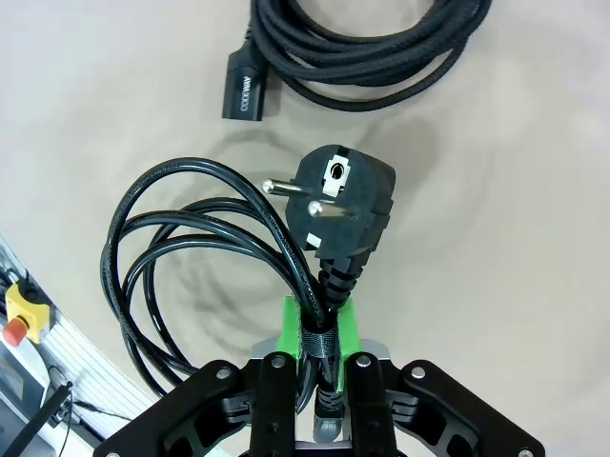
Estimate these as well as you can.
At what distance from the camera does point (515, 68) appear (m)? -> 0.126
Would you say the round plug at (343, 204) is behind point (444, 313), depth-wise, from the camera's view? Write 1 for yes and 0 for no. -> 0
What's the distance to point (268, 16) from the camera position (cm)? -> 11.6
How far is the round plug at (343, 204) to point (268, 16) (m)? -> 0.082
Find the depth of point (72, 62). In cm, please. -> 15.9
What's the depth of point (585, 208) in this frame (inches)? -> 5.6
